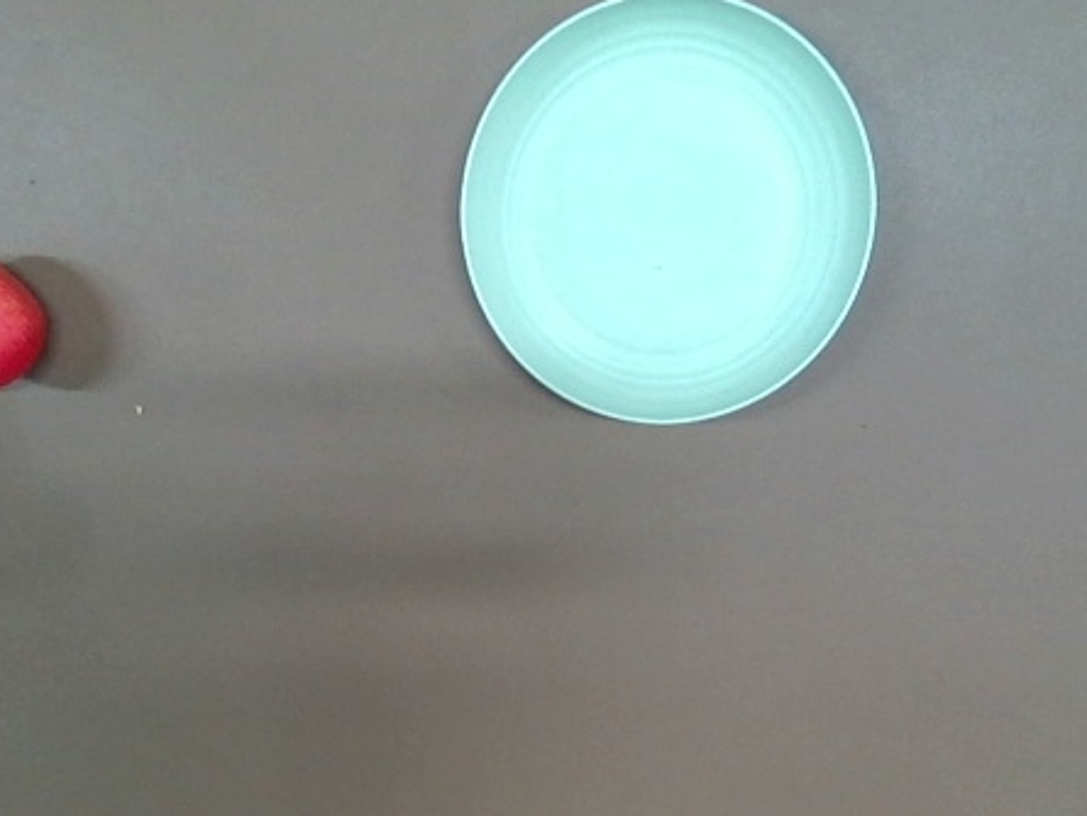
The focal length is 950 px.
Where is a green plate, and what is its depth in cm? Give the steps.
Position in the image: (668, 204)
Endpoints: (461, 223), (875, 191)
Apparent size = √((875 - 461)² + (223 - 191)²) = 415 px
Physical size ≈ 22.7 cm
Distance from the camera = focal length × physical size / apparent size = 950 × 22.7 / 415 = 52.0 cm
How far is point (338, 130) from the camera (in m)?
0.533
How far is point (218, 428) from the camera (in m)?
0.590
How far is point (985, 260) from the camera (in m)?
0.528
